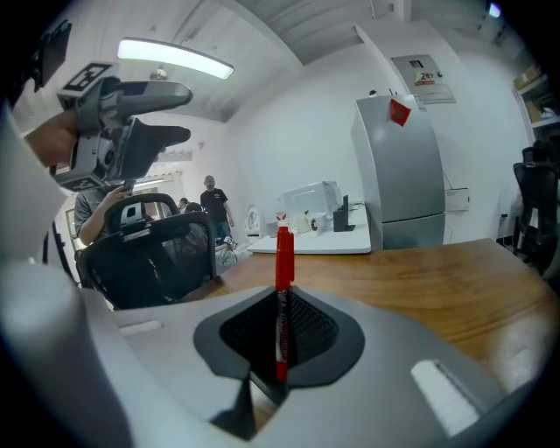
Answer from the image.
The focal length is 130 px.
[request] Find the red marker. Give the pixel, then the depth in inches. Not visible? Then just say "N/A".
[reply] (284,258), 4.3 inches
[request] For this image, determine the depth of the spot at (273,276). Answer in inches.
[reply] 16.0 inches or so.
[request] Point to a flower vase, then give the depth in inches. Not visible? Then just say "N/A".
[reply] N/A
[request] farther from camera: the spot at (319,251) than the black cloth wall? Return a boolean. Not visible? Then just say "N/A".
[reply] N/A
